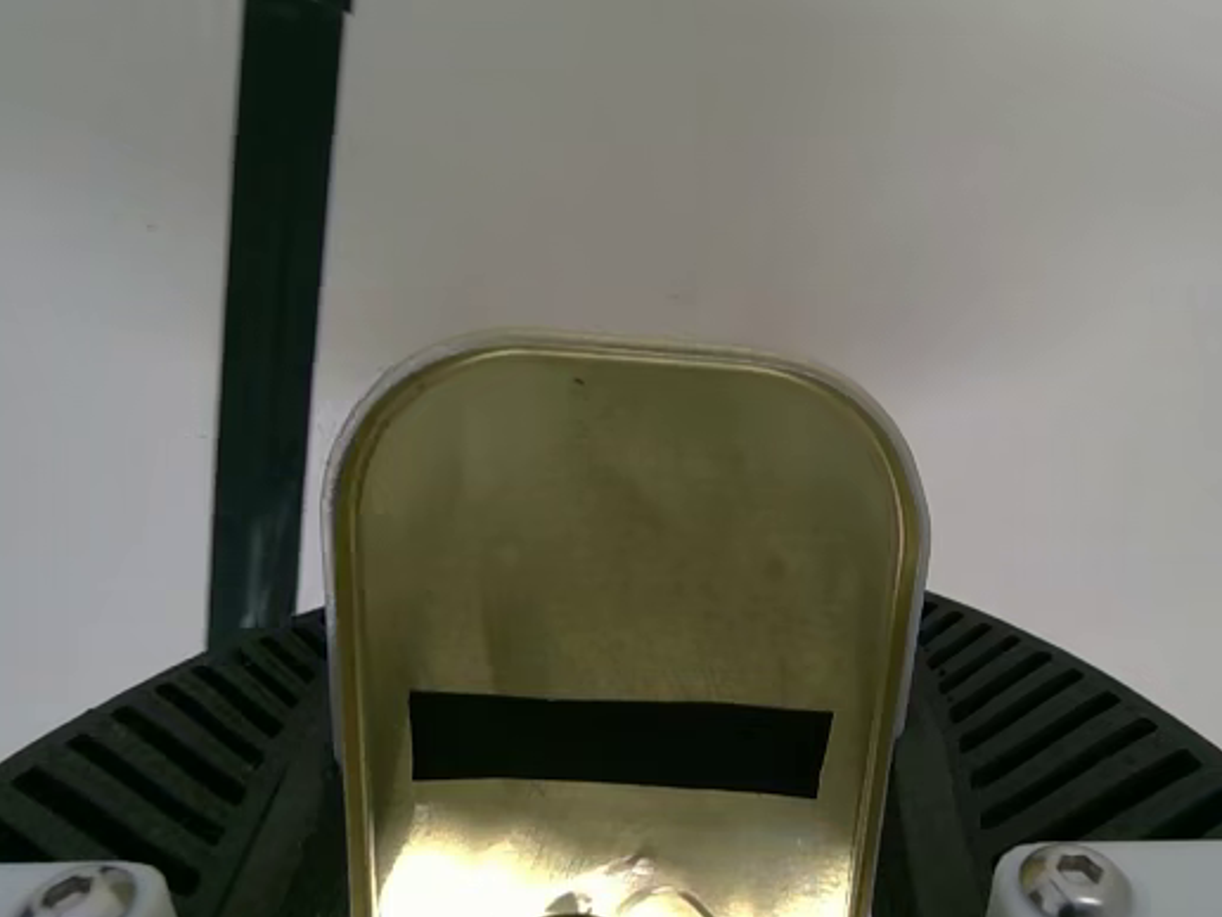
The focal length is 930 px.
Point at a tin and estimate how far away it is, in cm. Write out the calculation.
Location: (624, 529)
Opposite edges: (335, 727), (901, 727)
Size in pixels = 901 - 335 = 566 px
Real size ~ 5.5 cm
Depth = focal length * real size / size in pixels = 930 * 5.5 / 566 = 9.0 cm
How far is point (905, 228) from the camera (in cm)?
18.6
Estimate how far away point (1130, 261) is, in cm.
19.0
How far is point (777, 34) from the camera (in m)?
0.177
